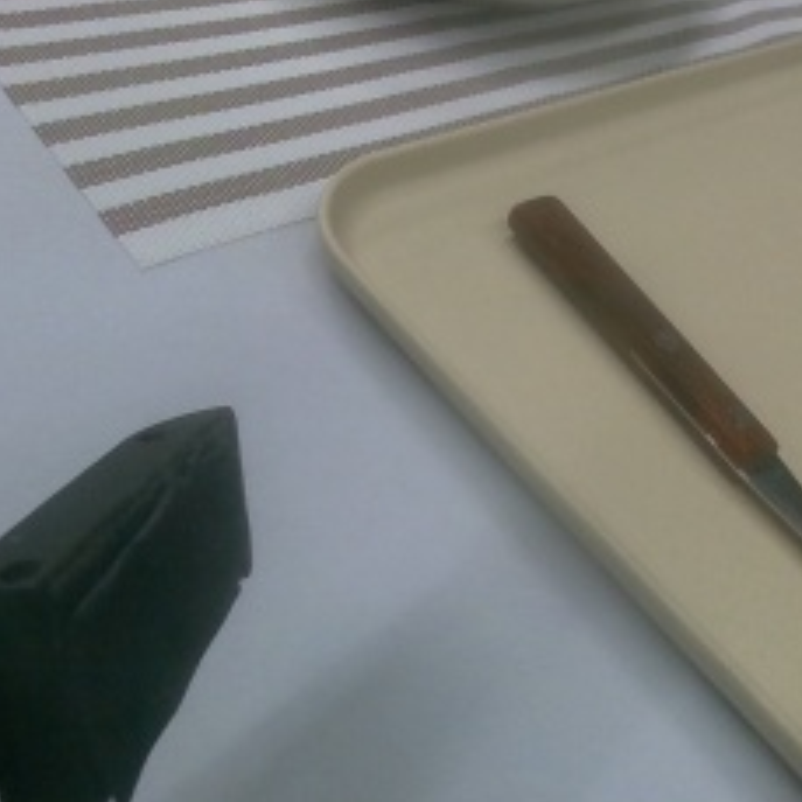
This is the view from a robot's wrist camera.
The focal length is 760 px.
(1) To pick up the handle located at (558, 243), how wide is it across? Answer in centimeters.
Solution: 1.5 cm
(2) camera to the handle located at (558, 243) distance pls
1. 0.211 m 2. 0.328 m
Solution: 1.
